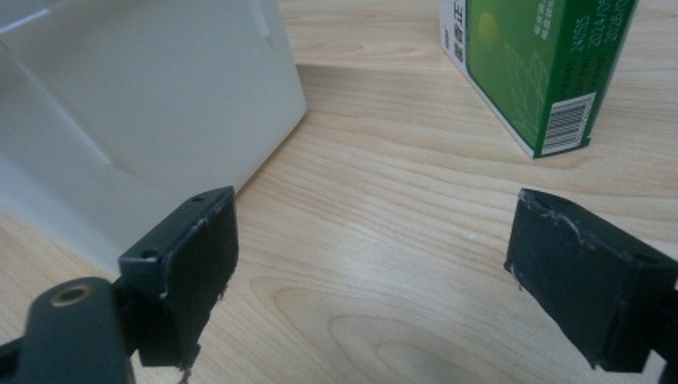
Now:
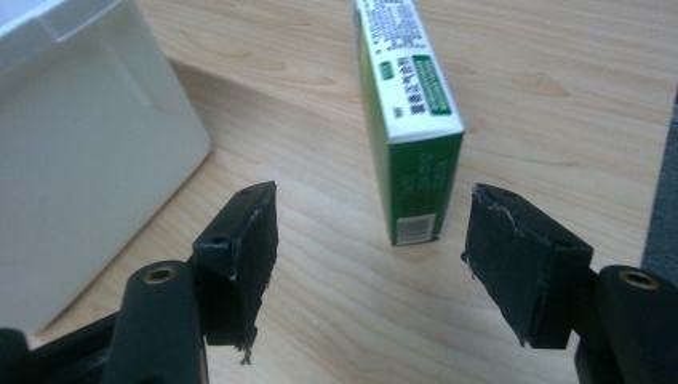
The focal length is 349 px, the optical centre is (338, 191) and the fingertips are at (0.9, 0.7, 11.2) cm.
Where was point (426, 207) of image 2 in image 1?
[589, 79]
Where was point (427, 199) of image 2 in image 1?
[594, 62]
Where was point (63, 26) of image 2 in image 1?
out of view
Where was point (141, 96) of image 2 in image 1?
[261, 22]
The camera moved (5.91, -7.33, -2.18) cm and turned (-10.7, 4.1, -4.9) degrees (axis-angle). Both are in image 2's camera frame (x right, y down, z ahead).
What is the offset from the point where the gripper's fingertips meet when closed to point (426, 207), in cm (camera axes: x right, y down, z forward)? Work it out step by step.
In image 1: (589, 79)
Lens distortion: small
With the camera's turn undone = (589, 79) rotated by (10.7, -4.1, 4.9) degrees = (581, 32)
Parallax in y = 32 - 207 = -175 px
Pixels from centre = 32 - 191 = -159 px
Depth = (focal length × move down - pixels from centre × move ahead) / parallax = (349 × (-7.33) - (-159) × (-2.18)) / (-175) = (-2558.17 - 346.62) / (-175) = -2904.79 / (-175) = 16.6 cm
Right of the camera = (x - centre x) × depth / focal length = (426 - 338) × 16.6 / 349 = 4.2 cm
Down from the camera = (y - centre y) × depth / focal length = (207 - 191) × 16.6 / 349 = 0.8 cm
From the fingertips = (right, down, depth) - fingertips = (4.2, 0.8, 16.6) - (0.9, 0.7, 11.2) = (3.3, 0.1, 5.4) cm
Would the fingertips close on that exact spot? no
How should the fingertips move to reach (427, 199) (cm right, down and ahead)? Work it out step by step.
In image 1: (594, 62)
Lens distortion: small
With the camera's turn undone = (594, 62) rotated by (10.7, -4.1, 4.9) degrees = (590, 14)
Parallax in y = 14 - 199 = -185 px
Pixels from centre = 14 - 191 = -177 px
Depth = (focal length × move down - pixels from centre × move ahead) / parallax = (349 × (-7.33) - (-177) × (-2.18)) / (-185) = (-2558.17 - 385.86) / (-185) = -2944.03 / (-185) = 15.9 cm
Right of the camera = (x - centre x) × depth / focal length = (427 - 338) × 15.9 / 349 = 4.1 cm
Down from the camera = (y - centre y) × depth / focal length = (199 - 191) × 15.9 / 349 = 0.4 cm
From the fingertips = (right, down, depth) - fingertips = (4.1, 0.4, 15.9) - (0.9, 0.7, 11.2) = (3.2, -0.3, 4.7) cm
Would the fingertips close on that exact spot? no
